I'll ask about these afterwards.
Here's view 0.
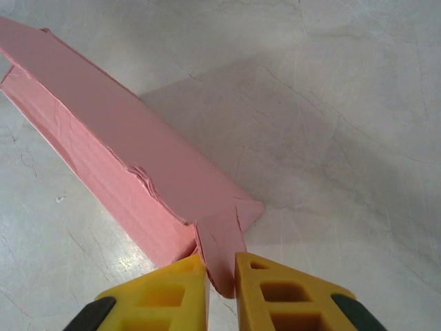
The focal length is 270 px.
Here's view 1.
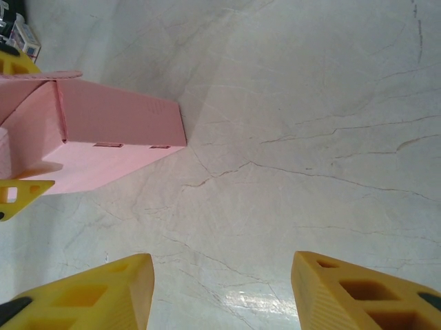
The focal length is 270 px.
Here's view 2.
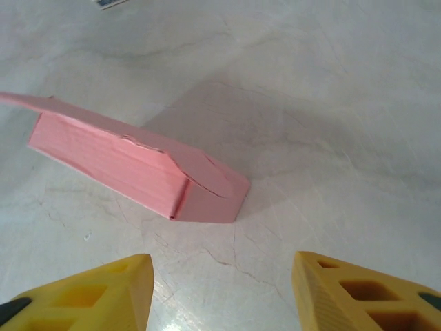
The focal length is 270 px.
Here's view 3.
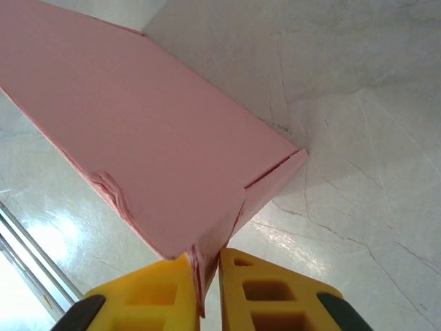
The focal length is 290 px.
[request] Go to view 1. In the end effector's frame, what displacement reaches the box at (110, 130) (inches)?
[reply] left 2.8, up 0.6, forward 3.8
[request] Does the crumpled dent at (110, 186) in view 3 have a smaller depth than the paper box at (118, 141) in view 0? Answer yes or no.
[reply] Yes
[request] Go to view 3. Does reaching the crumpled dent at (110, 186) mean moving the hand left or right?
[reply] left
